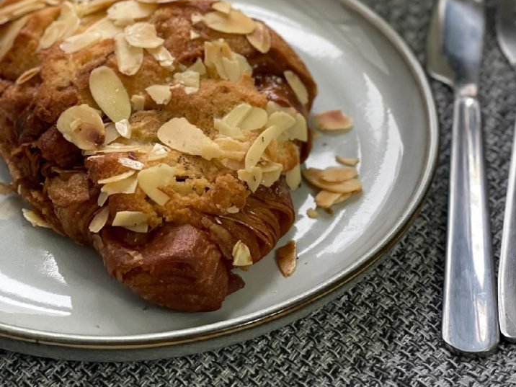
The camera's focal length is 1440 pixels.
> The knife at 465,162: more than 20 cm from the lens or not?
Yes
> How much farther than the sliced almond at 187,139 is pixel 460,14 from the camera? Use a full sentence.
The depth gap between the sliced almond at 187,139 and the farther pixel 460,14 is 11.3 cm.
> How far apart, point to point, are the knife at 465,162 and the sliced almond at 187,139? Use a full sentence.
Measured point to point, the knife at 465,162 and the sliced almond at 187,139 are 9.8 cm apart.
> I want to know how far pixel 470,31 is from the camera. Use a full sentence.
The distance from the camera to pixel 470,31 comes out to 54.2 cm.
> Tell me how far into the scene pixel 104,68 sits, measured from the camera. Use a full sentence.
Pixel 104,68 has a depth from the camera of 45.2 cm.
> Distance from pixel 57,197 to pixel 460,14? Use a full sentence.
The distance separating pixel 460,14 and pixel 57,197 is roughly 18.8 cm.
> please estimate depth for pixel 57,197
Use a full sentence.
From the viewpoint of this photo, pixel 57,197 is 43.2 cm away.
